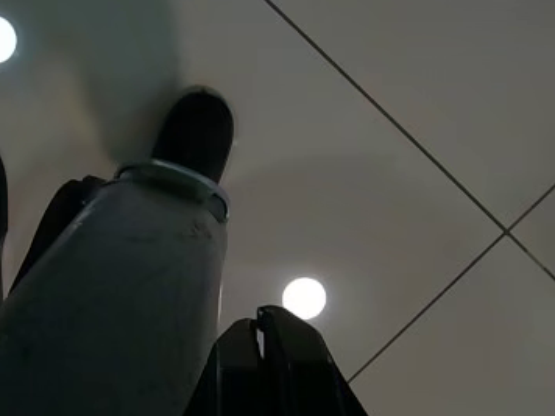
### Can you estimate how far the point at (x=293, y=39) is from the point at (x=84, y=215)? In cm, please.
42.5

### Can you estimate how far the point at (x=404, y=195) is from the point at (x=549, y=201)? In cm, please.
14.1

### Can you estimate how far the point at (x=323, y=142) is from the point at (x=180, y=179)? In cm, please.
35.2

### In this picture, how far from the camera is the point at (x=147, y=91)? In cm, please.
58.0

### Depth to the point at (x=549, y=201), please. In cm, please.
64.5

